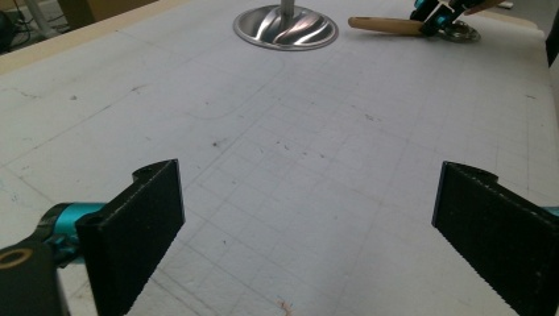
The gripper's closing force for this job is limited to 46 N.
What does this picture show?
A pair of black gripper fingers faces a marked white tabletop, with a shiny round metal base and a wooden-handled item near the far side.
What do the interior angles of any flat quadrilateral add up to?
They add up to 360 degrees.
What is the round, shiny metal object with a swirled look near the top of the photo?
The base of a stand
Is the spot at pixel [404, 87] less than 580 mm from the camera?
yep
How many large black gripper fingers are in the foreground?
Two
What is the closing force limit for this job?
46 N
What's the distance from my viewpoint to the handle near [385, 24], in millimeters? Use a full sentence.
The distance between the camera and the handle near [385, 24] comes out to 390 mm.
